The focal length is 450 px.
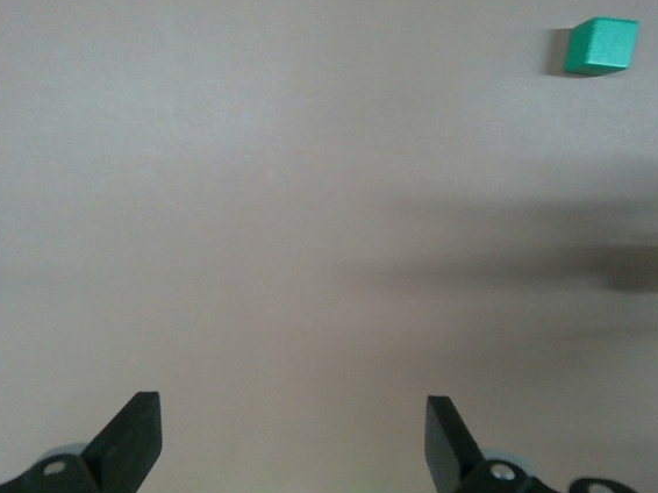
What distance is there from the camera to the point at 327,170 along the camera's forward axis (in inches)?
22.56

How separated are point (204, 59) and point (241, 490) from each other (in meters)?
0.608

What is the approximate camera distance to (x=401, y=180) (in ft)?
1.888

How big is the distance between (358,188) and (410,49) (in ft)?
0.583

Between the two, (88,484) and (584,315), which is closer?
(88,484)

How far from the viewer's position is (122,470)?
0.122 meters

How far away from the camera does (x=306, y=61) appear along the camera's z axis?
54.7 cm

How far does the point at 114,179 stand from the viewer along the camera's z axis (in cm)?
57.5

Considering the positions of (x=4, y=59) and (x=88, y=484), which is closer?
(x=88, y=484)

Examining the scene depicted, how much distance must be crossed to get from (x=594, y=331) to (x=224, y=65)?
601mm

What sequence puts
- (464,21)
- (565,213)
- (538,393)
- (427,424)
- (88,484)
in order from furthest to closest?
(538,393) > (565,213) > (464,21) > (427,424) > (88,484)

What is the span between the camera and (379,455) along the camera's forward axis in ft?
2.155

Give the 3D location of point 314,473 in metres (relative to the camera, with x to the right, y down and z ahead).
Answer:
(-0.022, 0.339, 0.664)

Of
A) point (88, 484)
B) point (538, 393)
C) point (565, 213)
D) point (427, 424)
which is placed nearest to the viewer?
point (88, 484)

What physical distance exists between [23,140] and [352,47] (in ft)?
1.412

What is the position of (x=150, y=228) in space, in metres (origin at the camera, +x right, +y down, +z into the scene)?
(-0.235, -0.024, 0.588)

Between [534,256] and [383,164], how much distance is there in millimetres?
235

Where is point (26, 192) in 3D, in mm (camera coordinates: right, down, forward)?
(-395, -71, 578)

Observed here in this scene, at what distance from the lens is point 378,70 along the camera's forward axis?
1.801 ft

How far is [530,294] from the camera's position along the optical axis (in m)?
0.608

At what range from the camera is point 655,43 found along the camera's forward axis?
0.545 metres

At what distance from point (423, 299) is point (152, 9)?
0.495 m

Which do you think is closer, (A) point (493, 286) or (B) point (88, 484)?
(B) point (88, 484)
